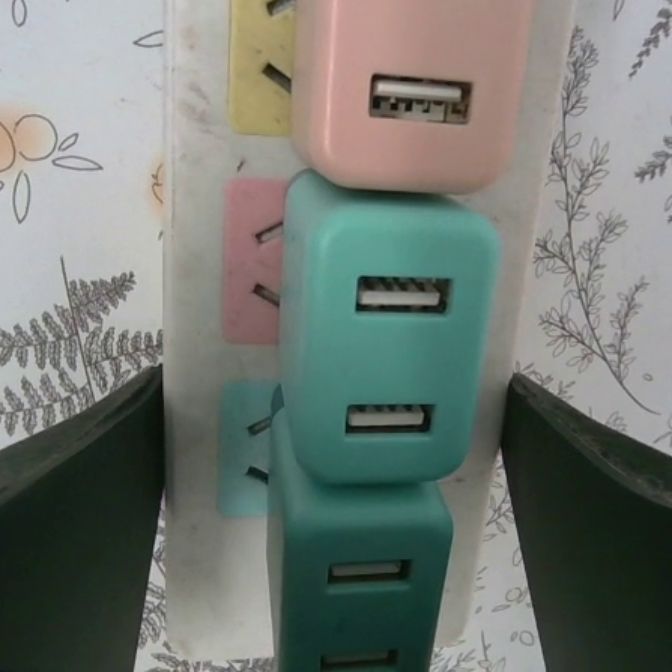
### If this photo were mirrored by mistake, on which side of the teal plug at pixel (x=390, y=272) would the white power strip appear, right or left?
right

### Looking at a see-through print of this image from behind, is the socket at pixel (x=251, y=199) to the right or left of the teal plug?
right

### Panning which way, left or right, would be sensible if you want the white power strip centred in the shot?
left

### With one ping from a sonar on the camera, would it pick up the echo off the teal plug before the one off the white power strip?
yes

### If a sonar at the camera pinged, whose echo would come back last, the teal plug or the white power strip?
the white power strip

